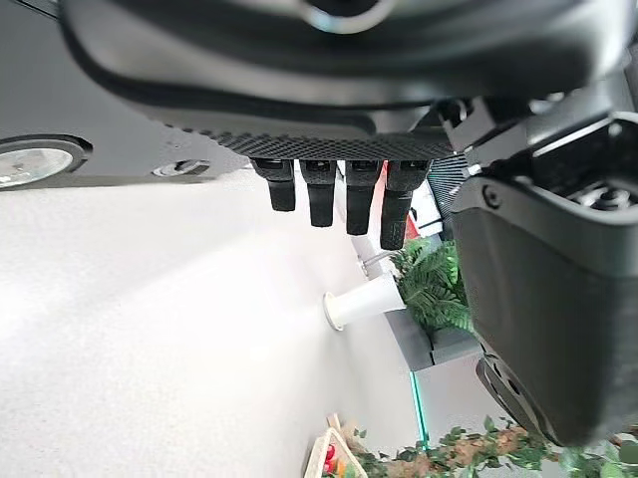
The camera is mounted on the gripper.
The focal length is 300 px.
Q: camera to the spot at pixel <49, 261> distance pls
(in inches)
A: Roughly 21.5 in.
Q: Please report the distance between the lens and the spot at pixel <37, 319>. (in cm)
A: Roughly 49.6 cm.
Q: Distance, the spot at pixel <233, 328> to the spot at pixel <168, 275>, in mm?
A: Roughly 267 mm.
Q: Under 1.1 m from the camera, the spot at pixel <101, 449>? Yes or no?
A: Yes.
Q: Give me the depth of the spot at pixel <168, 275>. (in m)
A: Roughly 0.800 m.
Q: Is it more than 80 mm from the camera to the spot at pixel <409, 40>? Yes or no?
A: No.
